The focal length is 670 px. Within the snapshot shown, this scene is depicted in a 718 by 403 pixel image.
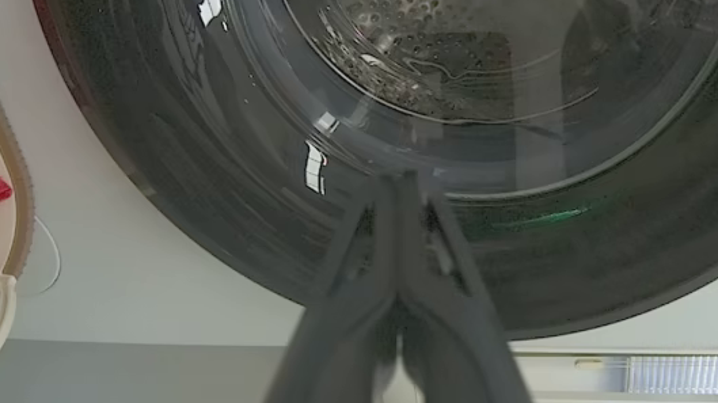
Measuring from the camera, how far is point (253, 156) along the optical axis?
1.308 ft

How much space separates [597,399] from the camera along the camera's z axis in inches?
54.94

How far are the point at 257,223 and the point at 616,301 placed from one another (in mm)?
221

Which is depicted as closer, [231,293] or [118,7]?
[118,7]

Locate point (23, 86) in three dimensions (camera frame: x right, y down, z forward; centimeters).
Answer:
(-20.9, -7.2, 42.3)

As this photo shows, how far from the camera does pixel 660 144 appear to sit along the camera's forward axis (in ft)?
1.182

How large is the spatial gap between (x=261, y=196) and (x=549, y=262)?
0.579ft

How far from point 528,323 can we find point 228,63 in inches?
9.48

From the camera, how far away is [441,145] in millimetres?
409

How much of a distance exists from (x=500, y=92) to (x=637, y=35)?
0.084 m

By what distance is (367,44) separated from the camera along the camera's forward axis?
0.385 m

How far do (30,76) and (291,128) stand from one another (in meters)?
0.166

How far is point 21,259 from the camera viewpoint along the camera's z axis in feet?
1.517

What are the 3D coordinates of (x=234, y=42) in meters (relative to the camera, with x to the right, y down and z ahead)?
(-0.072, -0.092, 0.382)

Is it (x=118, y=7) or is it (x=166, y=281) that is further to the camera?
(x=166, y=281)

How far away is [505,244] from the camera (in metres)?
0.403

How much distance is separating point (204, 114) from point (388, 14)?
12.0 centimetres

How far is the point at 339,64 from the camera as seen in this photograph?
1.299 feet

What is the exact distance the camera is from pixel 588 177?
38.3 cm

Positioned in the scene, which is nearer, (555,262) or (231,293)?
(555,262)

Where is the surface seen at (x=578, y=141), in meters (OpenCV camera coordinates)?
(0.130, -0.034, 0.381)
